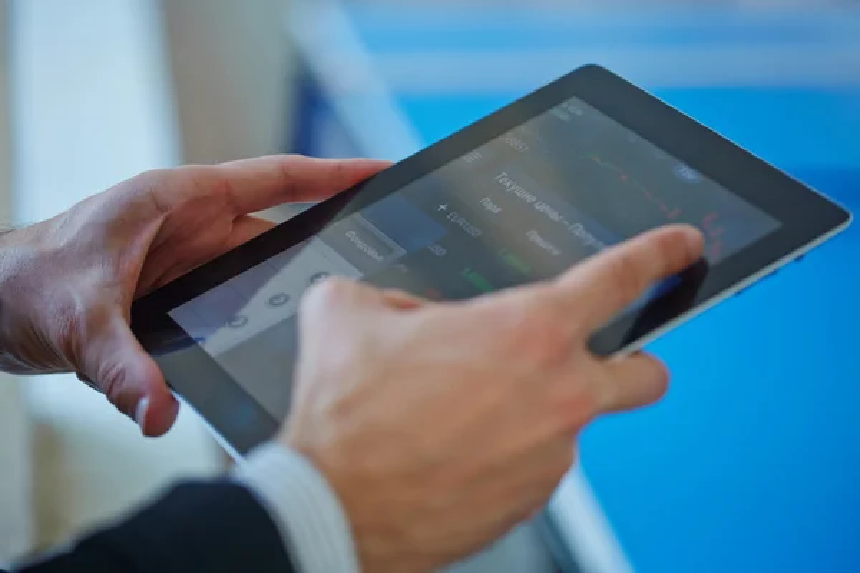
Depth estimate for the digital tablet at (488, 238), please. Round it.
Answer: 23 inches
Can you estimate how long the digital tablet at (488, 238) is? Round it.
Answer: 10 inches
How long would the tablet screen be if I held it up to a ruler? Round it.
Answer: 8 inches
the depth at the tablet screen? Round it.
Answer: 23 inches
